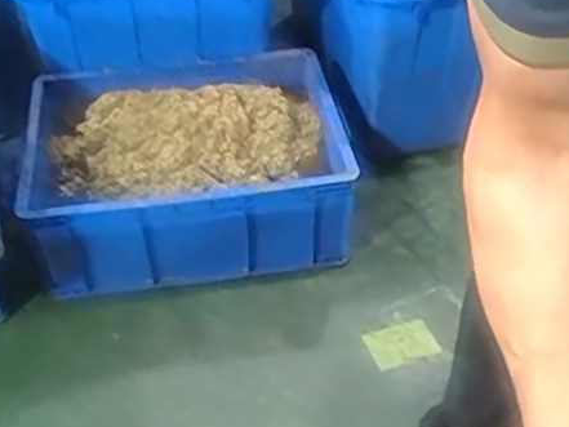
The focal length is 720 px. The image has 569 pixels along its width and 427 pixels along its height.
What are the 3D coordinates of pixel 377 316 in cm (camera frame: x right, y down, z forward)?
(13.3, 14.8, 103.7)

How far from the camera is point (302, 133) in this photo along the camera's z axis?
111.3cm

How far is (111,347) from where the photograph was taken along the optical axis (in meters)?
0.99

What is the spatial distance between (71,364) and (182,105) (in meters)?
0.40

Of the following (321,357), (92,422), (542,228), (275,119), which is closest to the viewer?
(542,228)

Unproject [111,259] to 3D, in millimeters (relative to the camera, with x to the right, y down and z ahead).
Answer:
(-245, 66, 1005)

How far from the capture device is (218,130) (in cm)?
104.3

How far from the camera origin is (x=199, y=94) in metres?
1.08

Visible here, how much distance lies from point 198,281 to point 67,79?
37.9 cm

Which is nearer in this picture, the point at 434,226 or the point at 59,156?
the point at 59,156

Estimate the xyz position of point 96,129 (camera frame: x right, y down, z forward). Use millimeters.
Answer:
(-274, -122, 1036)

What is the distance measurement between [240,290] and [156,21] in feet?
1.45

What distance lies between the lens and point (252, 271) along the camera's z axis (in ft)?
3.54

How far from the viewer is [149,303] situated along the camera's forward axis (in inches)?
41.56

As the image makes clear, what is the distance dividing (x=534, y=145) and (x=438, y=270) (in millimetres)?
720

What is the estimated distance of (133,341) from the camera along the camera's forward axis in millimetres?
999

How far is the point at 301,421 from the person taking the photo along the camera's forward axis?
0.93 metres

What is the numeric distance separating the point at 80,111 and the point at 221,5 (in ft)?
0.93

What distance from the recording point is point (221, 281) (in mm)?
1089

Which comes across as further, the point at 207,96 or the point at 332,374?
the point at 207,96

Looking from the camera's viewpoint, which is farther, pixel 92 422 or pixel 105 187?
pixel 105 187

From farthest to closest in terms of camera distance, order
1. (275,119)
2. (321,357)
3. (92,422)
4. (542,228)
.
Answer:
(275,119) → (321,357) → (92,422) → (542,228)

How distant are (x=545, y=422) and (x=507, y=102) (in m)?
0.19
